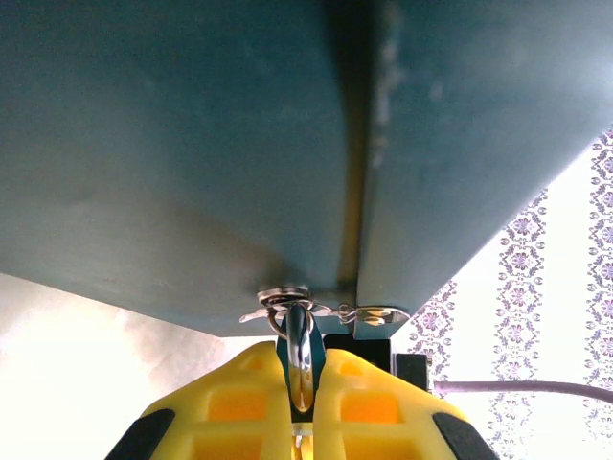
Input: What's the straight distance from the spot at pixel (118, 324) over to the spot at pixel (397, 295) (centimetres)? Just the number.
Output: 9.6
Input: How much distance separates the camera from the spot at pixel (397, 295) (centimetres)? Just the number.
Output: 9.4
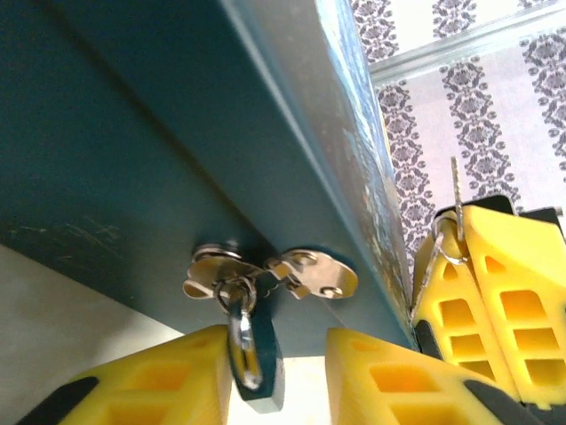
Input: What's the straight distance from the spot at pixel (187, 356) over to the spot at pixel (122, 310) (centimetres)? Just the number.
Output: 3.9
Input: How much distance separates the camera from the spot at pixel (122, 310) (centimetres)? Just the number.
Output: 10.1
